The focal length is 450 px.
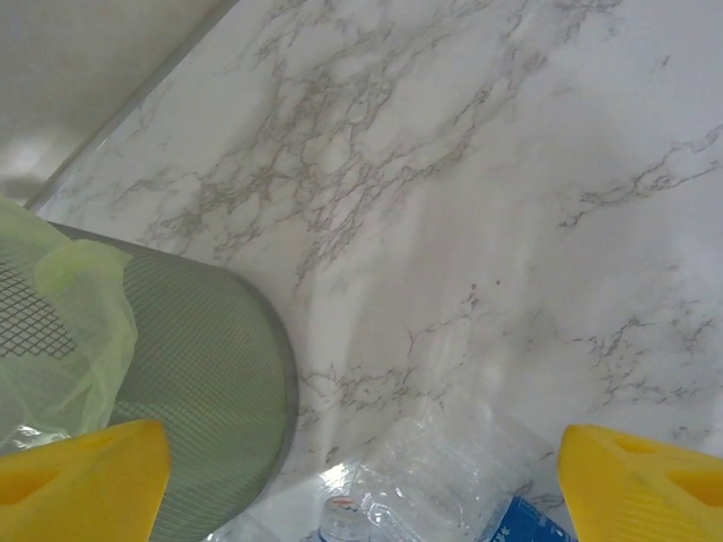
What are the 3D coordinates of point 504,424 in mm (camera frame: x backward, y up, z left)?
(-273, -92, -88)

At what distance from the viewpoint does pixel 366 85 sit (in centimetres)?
34.2

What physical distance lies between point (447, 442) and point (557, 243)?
14.4cm

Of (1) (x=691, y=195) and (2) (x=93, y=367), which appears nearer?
(2) (x=93, y=367)

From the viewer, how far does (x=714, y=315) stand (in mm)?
235

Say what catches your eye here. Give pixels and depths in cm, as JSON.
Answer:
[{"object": "bin wall", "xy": [193, 374], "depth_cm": 23.8}, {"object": "blue label", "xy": [523, 524], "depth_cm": 22.5}]

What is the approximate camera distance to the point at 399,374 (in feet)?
1.00

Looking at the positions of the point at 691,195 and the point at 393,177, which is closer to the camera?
the point at 691,195

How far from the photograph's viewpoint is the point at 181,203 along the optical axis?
41.2 cm

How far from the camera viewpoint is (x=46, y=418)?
0.455 feet

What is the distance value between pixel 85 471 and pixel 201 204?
0.36 meters

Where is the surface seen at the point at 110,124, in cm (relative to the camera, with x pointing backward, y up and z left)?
(-47.6, 16.2, 27.1)

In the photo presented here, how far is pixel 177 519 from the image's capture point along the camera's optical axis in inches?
9.39

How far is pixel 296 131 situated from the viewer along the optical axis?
0.37 m

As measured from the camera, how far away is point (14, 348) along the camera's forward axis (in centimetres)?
15.5

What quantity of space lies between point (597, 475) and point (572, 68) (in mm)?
276

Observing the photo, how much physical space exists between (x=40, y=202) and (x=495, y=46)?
51.8 cm

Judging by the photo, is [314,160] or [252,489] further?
[314,160]
